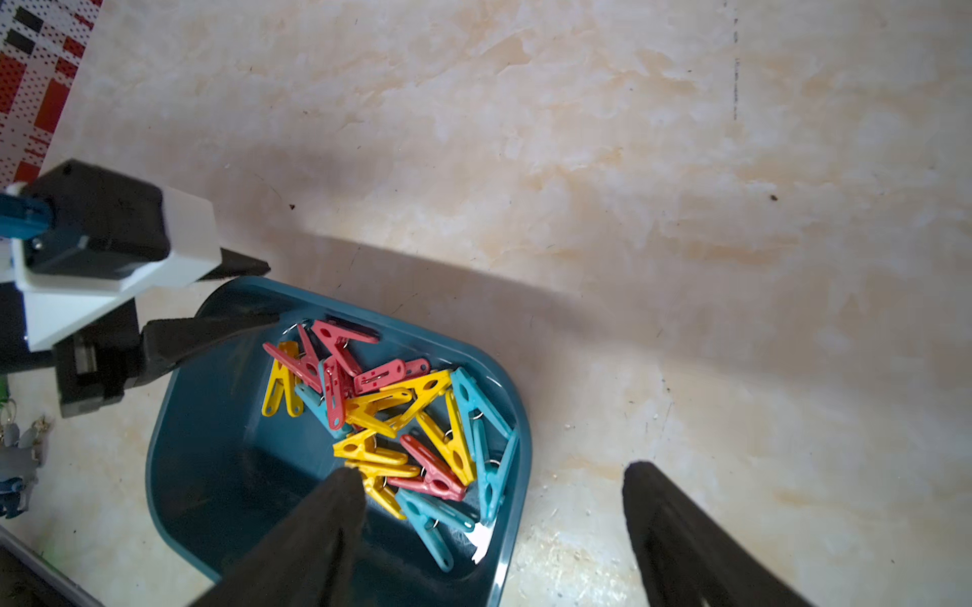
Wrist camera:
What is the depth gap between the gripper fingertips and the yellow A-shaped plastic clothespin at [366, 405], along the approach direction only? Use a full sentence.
Ignoring sideways offset, the yellow A-shaped plastic clothespin at [366, 405] is ahead of the fingertips along the approach axis by 12.7 centimetres.

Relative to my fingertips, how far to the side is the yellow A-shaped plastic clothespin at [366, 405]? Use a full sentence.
I need to move sideways to line up with the yellow A-shaped plastic clothespin at [366, 405], and the move is 9.0 centimetres left.

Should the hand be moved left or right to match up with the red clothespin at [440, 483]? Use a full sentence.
Measured against the claw, the red clothespin at [440, 483] lies left.

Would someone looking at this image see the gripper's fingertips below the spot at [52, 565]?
No.

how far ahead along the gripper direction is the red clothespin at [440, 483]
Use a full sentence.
The approach-axis offset between the TCP and the red clothespin at [440, 483] is 9.2 centimetres.

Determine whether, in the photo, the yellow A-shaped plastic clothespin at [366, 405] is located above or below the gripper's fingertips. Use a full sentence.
In the photo, the yellow A-shaped plastic clothespin at [366, 405] is above the gripper's fingertips.

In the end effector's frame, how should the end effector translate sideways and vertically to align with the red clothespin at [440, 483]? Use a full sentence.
Aligning the claw with the red clothespin at [440, 483] in the gripper frame takes 3.3 centimetres left and 12.1 centimetres down.

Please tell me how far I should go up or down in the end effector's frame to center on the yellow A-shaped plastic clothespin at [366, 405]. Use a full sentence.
The TCP, moving up or down in the tool frame to center on the yellow A-shaped plastic clothespin at [366, 405], needs to go 8.9 centimetres down.

